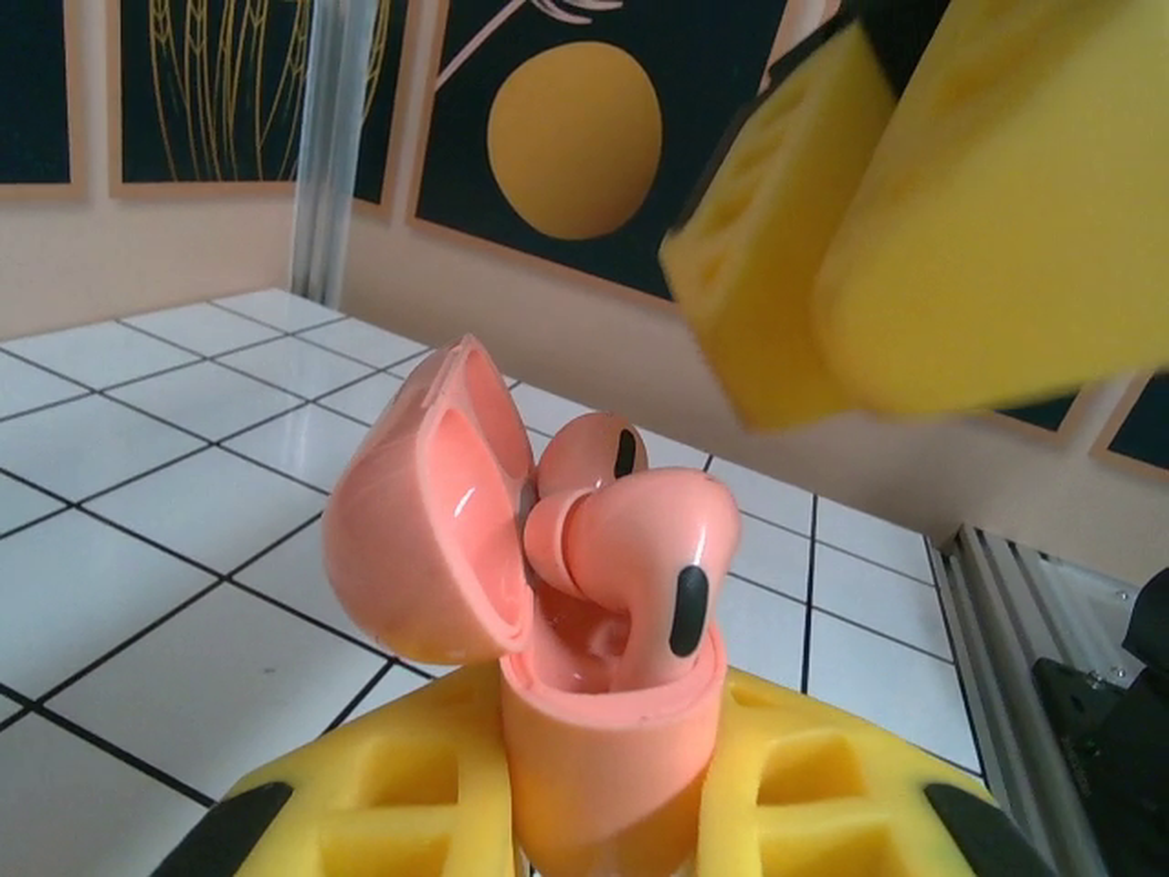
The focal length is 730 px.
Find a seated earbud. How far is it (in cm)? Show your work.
Location: (643, 547)
Opposite edges: (619, 481), (669, 679)
Size in pixels = sqrt((669 - 619)**2 + (679 - 481)**2) = 204 px
Real size ~ 1.9 cm
Depth = focal length * real size / size in pixels = 730 * 1.9 / 204 = 6.8 cm
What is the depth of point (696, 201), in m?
0.109
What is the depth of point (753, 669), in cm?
41.2
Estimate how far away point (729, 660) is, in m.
0.415
